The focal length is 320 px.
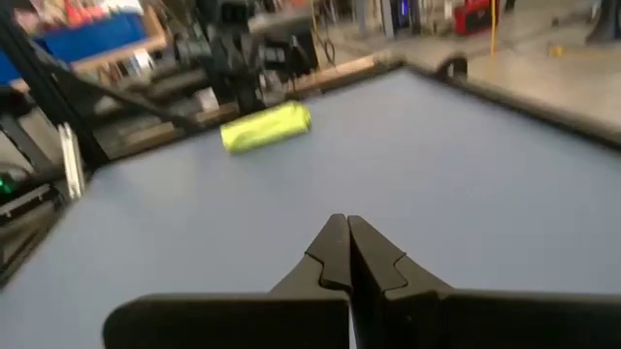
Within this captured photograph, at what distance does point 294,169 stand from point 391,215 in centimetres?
20.2

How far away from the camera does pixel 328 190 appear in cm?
42.5

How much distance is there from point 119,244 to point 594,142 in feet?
2.060

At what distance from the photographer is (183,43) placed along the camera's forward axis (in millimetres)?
485

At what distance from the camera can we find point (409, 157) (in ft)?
1.451

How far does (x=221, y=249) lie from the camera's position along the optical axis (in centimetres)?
37.8

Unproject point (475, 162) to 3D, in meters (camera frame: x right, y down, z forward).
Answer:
(0.206, -0.018, 0.389)

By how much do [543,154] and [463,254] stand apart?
0.191m

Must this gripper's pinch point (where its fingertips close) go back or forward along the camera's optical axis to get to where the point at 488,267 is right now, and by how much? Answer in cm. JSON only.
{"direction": "forward", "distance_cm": 15.1}

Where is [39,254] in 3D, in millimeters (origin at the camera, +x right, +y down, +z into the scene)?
(-430, 123, 492)

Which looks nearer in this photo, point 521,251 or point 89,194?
point 521,251

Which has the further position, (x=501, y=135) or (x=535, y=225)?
(x=501, y=135)

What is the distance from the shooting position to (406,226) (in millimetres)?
328

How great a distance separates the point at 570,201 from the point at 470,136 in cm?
17.1

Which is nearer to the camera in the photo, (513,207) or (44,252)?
(513,207)

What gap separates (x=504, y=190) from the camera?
334mm

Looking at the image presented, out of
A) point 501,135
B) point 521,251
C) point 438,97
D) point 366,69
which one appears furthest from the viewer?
point 366,69

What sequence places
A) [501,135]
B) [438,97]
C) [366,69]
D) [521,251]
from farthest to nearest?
[366,69] > [438,97] > [501,135] > [521,251]

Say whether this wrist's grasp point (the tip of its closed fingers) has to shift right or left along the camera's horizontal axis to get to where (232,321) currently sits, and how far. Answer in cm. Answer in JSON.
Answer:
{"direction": "left", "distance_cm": 1.9}

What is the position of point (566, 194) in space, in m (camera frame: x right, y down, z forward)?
(0.251, 0.018, 0.306)

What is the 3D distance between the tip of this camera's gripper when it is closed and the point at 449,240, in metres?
0.227

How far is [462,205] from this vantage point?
0.333 meters

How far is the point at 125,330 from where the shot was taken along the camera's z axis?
1.36 inches

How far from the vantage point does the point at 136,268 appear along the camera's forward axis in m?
0.392

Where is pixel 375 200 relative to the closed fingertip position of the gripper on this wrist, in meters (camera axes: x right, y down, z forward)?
(0.068, 0.010, 0.269)

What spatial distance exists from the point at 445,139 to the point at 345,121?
0.212m

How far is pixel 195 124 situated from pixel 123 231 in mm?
357
